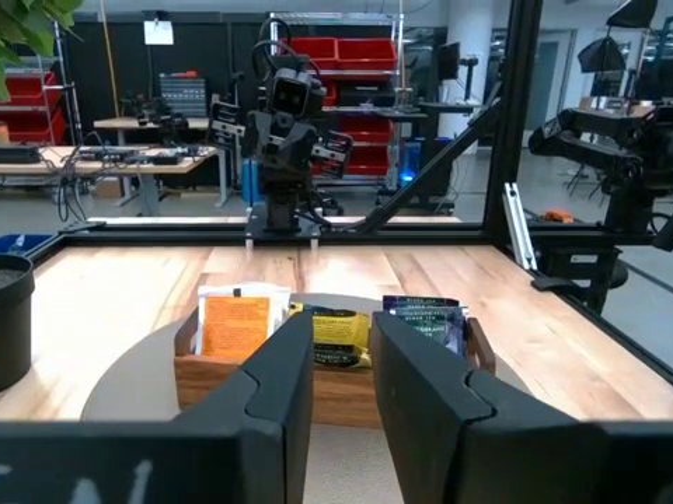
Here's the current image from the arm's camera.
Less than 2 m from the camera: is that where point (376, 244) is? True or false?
true
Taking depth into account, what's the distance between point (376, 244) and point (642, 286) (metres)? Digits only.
2.72
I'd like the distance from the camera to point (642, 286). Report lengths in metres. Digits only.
2.83
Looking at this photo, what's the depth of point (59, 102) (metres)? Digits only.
3.99
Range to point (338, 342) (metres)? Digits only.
0.34
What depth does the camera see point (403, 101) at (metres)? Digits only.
4.19
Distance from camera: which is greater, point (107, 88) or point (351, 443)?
point (107, 88)
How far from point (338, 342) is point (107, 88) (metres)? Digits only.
4.65
